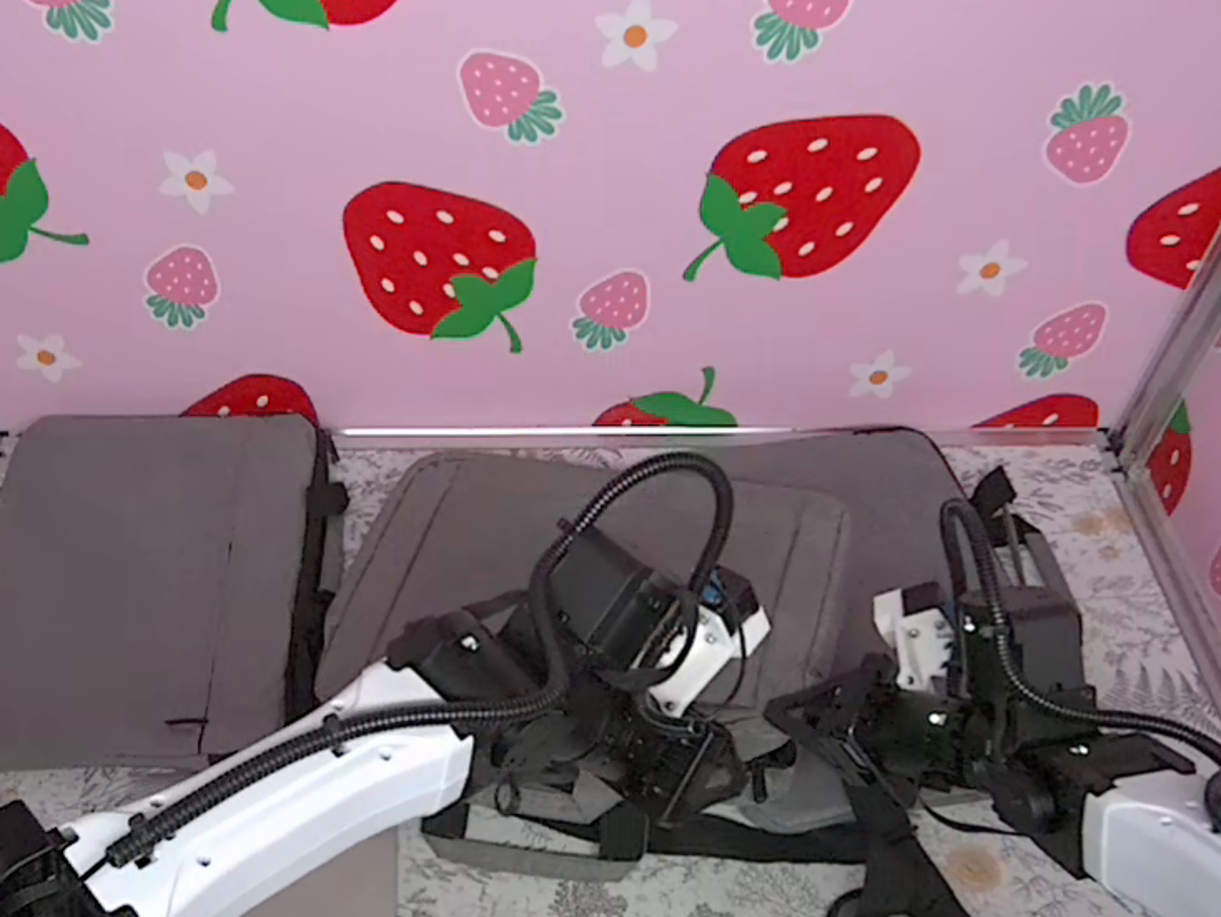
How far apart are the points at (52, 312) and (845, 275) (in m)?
0.743
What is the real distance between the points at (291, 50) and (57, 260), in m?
0.310
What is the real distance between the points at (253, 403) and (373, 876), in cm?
53.1
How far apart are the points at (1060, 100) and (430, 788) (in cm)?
82.4
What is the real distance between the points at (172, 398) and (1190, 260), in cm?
98.4
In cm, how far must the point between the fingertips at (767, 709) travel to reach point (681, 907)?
17.4
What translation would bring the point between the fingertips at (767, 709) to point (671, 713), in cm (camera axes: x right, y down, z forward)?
-9.4, -1.9, -17.0
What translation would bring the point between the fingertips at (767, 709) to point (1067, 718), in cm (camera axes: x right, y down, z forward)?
13.2, -1.8, -17.8
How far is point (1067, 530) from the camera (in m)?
1.172
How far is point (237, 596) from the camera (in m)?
1.102
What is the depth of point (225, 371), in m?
1.218
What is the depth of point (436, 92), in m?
0.992
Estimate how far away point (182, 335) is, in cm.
118.5
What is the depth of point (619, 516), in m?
0.637
